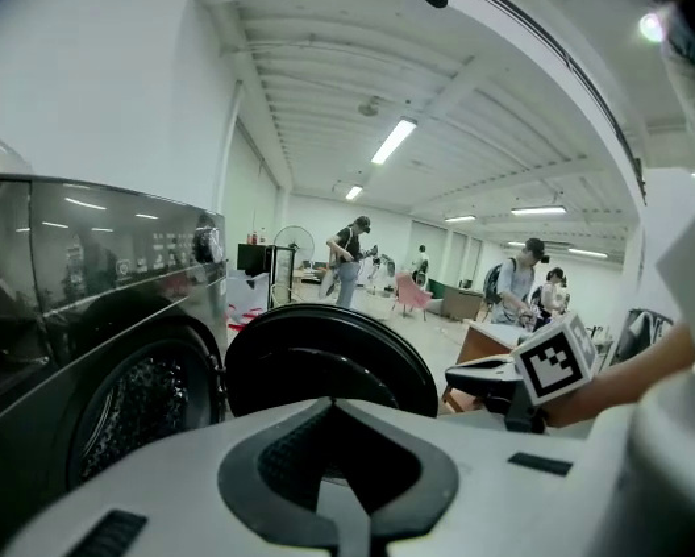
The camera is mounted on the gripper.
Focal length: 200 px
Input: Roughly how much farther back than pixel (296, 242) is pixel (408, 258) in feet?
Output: Approx. 7.8 ft
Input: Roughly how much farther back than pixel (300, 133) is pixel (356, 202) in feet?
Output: Approx. 9.7 ft
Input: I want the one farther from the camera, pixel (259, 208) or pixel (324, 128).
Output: Pixel (259, 208)
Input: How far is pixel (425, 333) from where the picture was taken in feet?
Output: Approx. 11.1 ft
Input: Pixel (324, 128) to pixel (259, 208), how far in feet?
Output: Approx. 6.4 ft
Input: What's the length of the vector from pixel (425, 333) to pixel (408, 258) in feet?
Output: Approx. 10.4 ft
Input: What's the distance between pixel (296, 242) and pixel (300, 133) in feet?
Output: Approx. 6.3 ft
